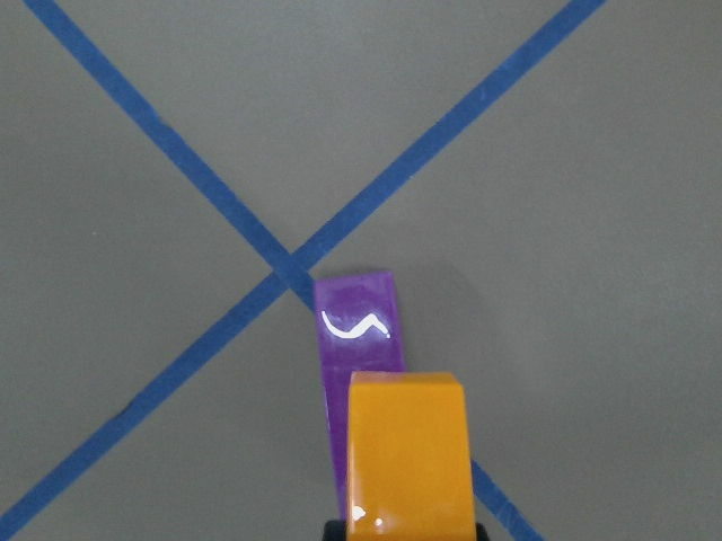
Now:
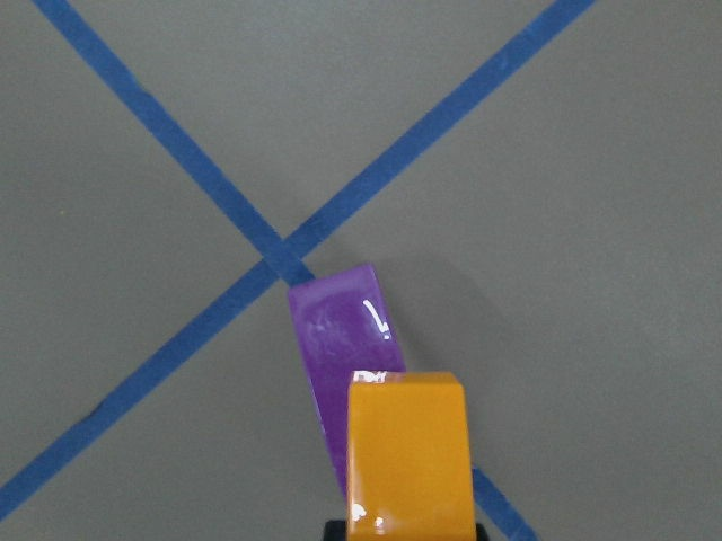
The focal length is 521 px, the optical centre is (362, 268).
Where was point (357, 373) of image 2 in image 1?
[358, 371]
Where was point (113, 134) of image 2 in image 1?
[138, 163]
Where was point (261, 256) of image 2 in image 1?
[271, 269]
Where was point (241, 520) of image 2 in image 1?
[258, 503]
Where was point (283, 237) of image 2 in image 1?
[291, 252]
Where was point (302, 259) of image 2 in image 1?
[309, 271]
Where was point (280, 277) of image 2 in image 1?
[289, 288]
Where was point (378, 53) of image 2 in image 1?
[372, 87]
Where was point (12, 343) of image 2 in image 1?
[52, 350]
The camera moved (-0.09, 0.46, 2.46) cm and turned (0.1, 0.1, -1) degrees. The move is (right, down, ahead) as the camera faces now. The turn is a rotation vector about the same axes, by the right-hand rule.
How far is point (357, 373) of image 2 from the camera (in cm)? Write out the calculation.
In image 1: (358, 371)
Lens distortion: small
Corrected for the turn = (358, 371) rotated by (-0.1, -0.1, 1) degrees = (355, 372)
Shift in x = 355 - 357 = -2 px, too small to triangulate
Depth: about 14.6 cm
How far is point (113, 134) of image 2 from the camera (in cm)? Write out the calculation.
In image 1: (138, 163)
Lens distortion: small
Corrected for the turn = (138, 163) rotated by (-0.1, -0.1, 1) degrees = (139, 160)
Shift in x = 139 - 113 = 26 px
Pixels from centre = 139 - 362 = -223 px
Depth = (focal length * move right - pixels from centre * move ahead) / shift = (521 * (-0.09) - (-223) * 2.46) / 26 = (-46.89 - (-548.58)) / 26 = 501.69 / 26 = 19.3 cm
